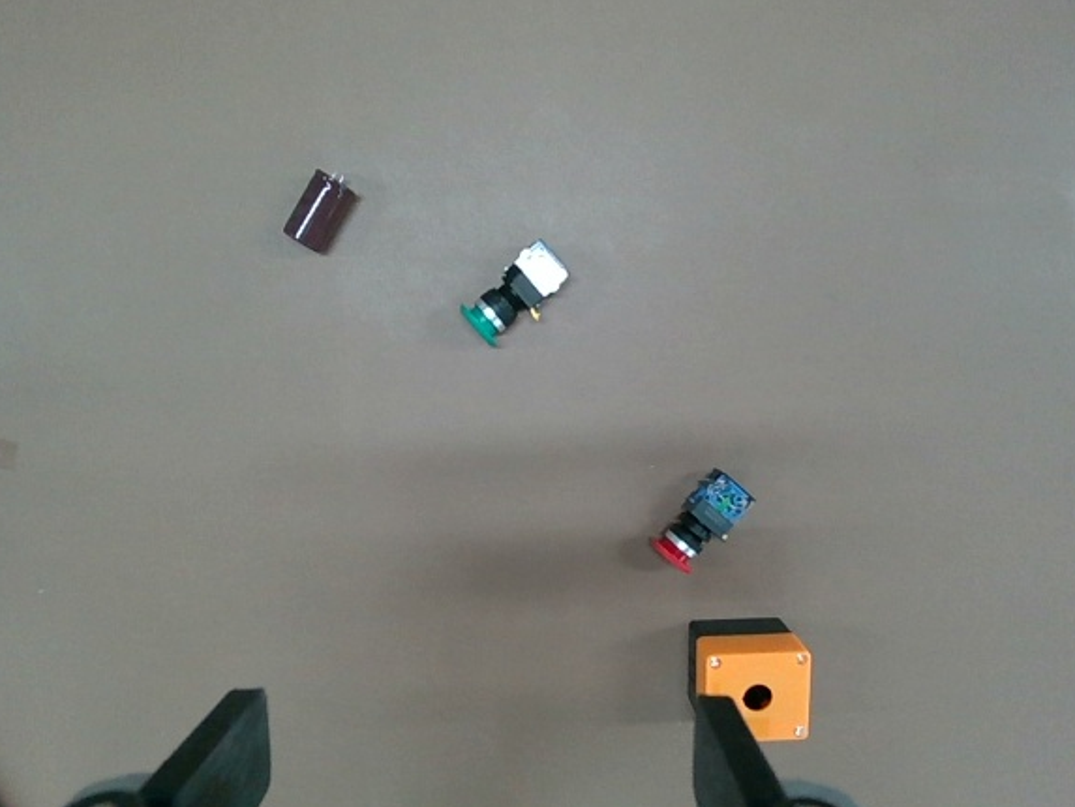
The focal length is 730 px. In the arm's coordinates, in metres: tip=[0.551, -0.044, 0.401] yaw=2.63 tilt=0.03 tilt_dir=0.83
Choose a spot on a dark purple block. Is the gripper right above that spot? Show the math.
Dark purple block: pixel (325, 207)
Going straight down, the gripper lands at: (519, 450)
Gap right in the image ≈ -0.133 m
Gap up in the image ≈ 0.179 m
Image right, in the arm's axes = (cos(yaw), sin(yaw)) = (cos(2.63), sin(2.63)) = (-0.872, 0.490)
Image up, in the arm's axes = (-sin(yaw), cos(yaw)) = (-0.490, -0.872)
Move = gap right × image right + gap up × image up = -0.133 × (-0.872, 0.490) + 0.179 × (-0.490, -0.872) = (0.028, -0.221) m
New position = tip + move = (0.551, -0.044) + (0.028, -0.221) = (0.579, -0.265) m
Length of the move = √(0.028² + (-0.221)²) = 0.223 m
Lined up (within 0.02 m)? 0.223 ≥ 0.02, so no
